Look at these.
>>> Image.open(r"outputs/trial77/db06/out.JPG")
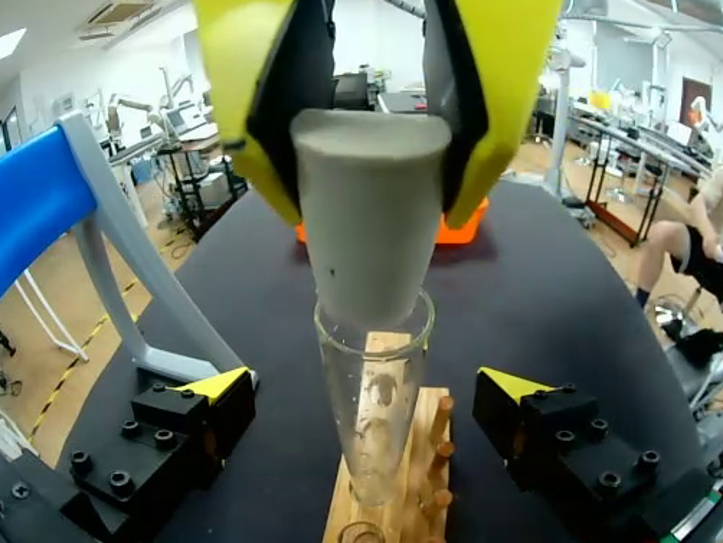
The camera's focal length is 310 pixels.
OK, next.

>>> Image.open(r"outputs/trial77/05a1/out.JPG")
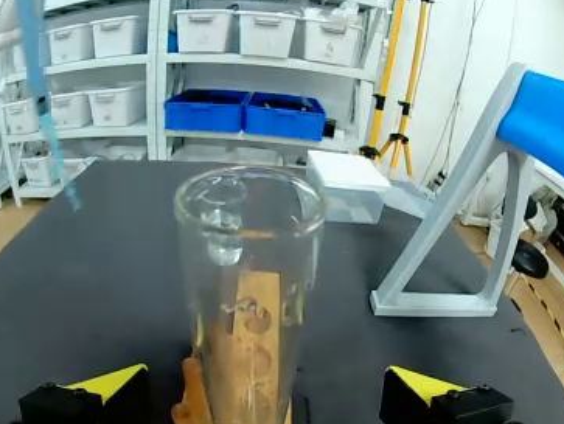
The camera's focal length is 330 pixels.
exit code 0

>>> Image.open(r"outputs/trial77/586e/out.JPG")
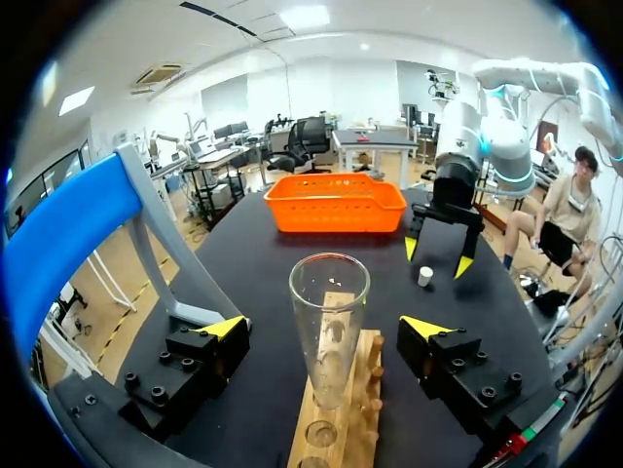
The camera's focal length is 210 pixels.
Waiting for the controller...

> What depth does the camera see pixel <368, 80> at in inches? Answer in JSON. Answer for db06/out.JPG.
{"answer_in": 128.3}
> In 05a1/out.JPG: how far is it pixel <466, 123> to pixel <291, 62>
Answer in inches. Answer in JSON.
{"answer_in": 62.1}
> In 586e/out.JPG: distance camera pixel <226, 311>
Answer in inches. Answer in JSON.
{"answer_in": 9.0}
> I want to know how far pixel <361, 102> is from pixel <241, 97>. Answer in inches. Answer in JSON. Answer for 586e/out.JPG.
{"answer_in": 122.7}
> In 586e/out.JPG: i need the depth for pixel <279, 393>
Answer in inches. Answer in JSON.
{"answer_in": 7.4}
